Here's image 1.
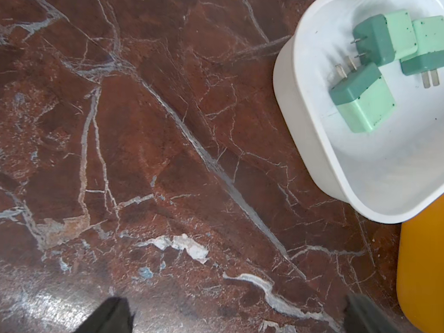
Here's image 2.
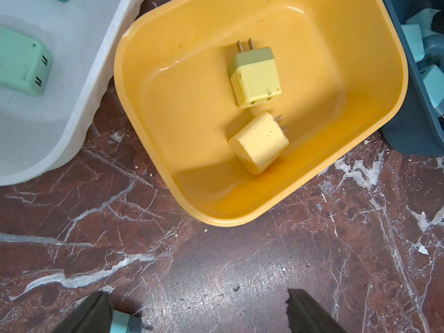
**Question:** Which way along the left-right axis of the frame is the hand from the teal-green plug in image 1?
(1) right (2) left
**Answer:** 2

